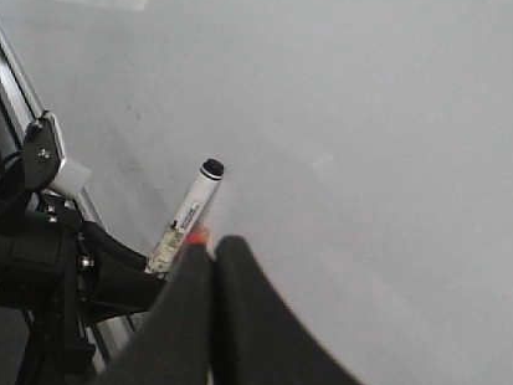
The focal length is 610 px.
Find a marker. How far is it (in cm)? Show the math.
Position in the image: (211, 170)
Opposite edges: (153, 272), (217, 161)
Apparent span = √((217 − 153)² + (272 − 161)²) = 128 px
True span ≈ 9.3 cm
Depth = focal length × true span / apparent span = 610 × 9.3 / 128 = 44.3 cm
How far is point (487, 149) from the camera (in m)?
0.258
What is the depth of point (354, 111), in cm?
32.0
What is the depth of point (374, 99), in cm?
30.8
